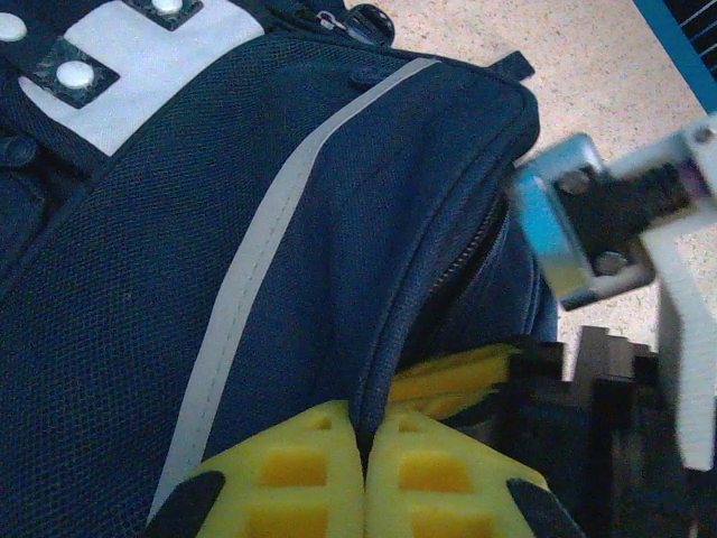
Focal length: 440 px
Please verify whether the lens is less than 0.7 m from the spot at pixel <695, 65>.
Yes
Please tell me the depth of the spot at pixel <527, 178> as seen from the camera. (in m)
0.102 m
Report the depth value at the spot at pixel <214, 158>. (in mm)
173 mm
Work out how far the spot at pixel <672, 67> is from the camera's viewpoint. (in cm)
41.9 cm
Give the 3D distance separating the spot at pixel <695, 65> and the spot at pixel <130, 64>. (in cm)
52.4 cm
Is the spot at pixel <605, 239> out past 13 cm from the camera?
No
